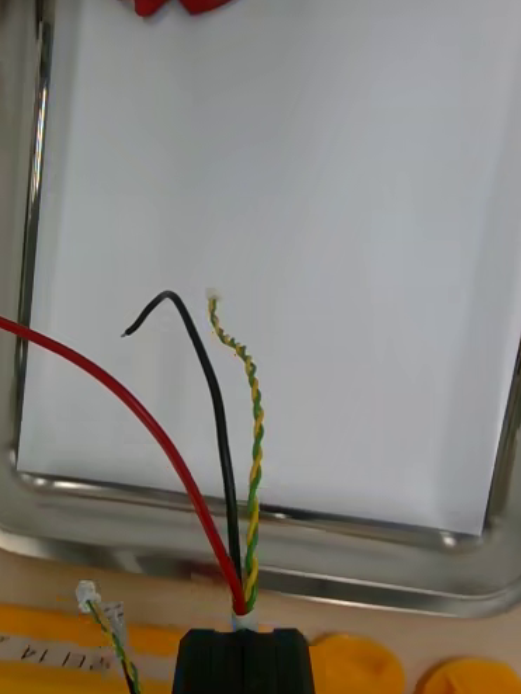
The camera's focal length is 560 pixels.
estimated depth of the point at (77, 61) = 227 mm
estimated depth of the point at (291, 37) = 226 mm
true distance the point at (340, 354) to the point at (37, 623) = 187 mm
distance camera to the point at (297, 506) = 248 mm
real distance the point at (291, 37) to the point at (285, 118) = 31 mm
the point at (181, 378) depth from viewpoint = 242 mm
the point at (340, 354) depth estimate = 241 mm
